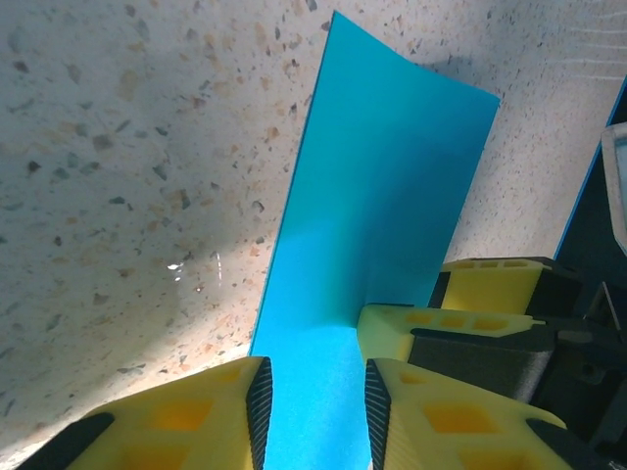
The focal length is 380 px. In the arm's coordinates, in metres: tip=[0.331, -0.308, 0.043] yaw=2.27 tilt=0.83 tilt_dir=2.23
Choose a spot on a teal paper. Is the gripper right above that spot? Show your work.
Teal paper: pixel (395, 136)
Spot straight below the gripper: (239, 315)
Error right in the image ≈ 0.069 m
Error up in the image ≈ 0.040 m
Image right, in the arm's axes = (cos(yaw), sin(yaw)) = (cos(2.27), sin(2.27)) = (-0.644, 0.765)
Image up, in the arm's axes = (-sin(yaw), cos(yaw)) = (-0.765, -0.644)
Move = error right × image right + error up × image up = 0.069 × (-0.644, 0.765) + 0.040 × (-0.765, -0.644) = (-0.075, 0.027) m
Target = tip + move = (0.331, -0.308) + (-0.075, 0.027) = (0.256, -0.281) m
Distance to move = √((-0.075)² + 0.027²) = 0.080 m
Lined up (within 0.02 m)? 0.080 ≥ 0.02, so no
